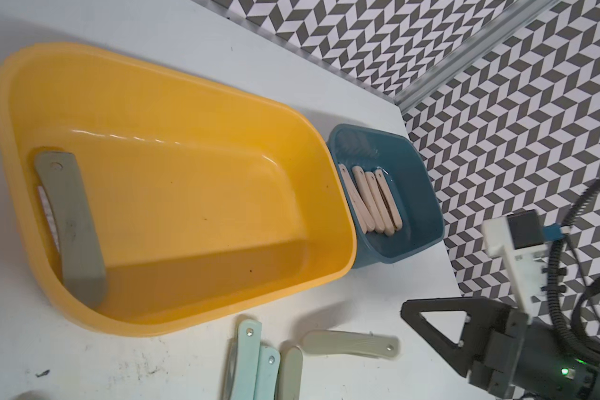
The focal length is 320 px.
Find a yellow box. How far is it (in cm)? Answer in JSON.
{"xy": [217, 198], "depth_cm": 30.4}
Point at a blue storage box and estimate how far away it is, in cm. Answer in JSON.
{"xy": [361, 147], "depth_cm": 46.9}
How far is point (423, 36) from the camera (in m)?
0.575
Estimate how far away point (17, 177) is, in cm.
15.1
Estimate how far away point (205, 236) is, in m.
0.284
